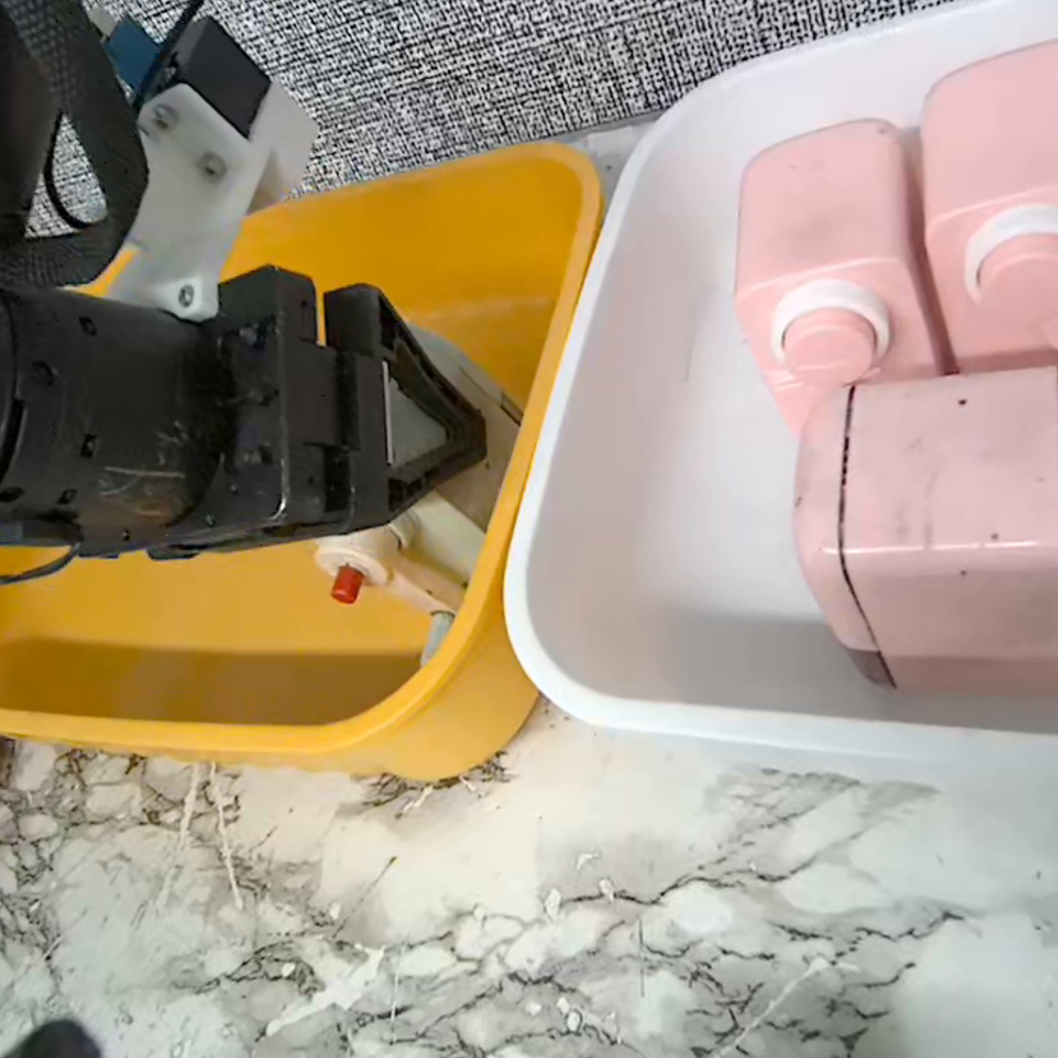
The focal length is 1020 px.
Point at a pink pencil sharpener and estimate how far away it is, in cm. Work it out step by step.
Position in the image: (961, 478)
Endpoints: (950, 376), (979, 691)
Size in the image = sqrt((979 - 950)^2 + (691 - 376)^2) = 316 px
Physical size ≈ 8.2 cm
Distance from the camera = focal length * physical size / size in the image = 1020 * 8.2 / 316 = 26.5 cm
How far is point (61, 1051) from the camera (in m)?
0.09
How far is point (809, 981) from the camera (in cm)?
28.0
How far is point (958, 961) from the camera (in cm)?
26.7
